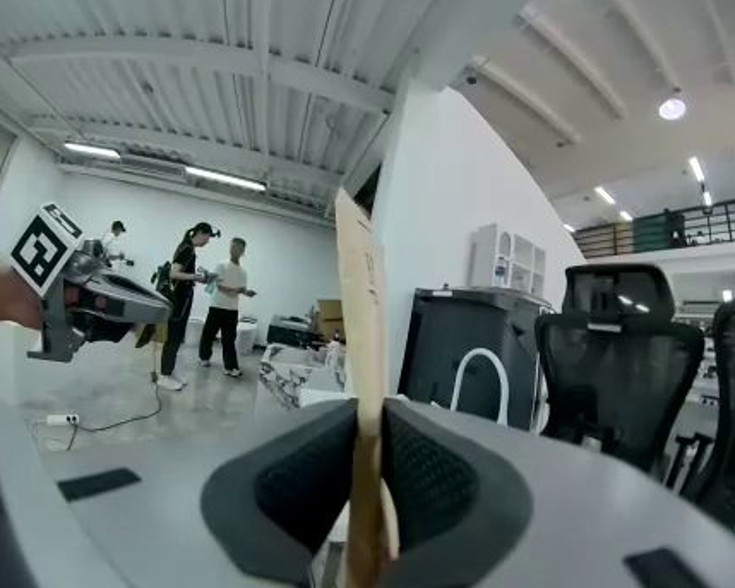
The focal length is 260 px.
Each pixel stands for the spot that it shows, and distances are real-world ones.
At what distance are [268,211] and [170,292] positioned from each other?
2783 mm

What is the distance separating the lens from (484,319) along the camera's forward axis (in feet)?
3.318

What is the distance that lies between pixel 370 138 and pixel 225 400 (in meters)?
2.893

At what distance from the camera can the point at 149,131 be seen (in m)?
2.577

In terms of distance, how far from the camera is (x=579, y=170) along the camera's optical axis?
445.1cm

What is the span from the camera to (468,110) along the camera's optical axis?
2548 millimetres

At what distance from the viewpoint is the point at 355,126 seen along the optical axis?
230.9 centimetres

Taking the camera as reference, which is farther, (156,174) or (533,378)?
(156,174)

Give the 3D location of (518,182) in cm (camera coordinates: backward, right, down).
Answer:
(-277.9, 189.2, -137.0)

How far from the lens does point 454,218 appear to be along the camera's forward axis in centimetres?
238.5

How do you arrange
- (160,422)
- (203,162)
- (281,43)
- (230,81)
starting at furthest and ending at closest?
(203,162) → (230,81) → (160,422) → (281,43)

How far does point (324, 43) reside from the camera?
1.363 meters

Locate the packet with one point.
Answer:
[362,299]

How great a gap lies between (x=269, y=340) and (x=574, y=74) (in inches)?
271.17

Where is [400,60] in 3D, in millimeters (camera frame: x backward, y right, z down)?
(-1444, 234, -1679)

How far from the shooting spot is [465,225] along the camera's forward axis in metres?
2.440

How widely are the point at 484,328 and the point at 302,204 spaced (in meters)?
4.394

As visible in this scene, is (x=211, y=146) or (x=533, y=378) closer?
(x=533, y=378)
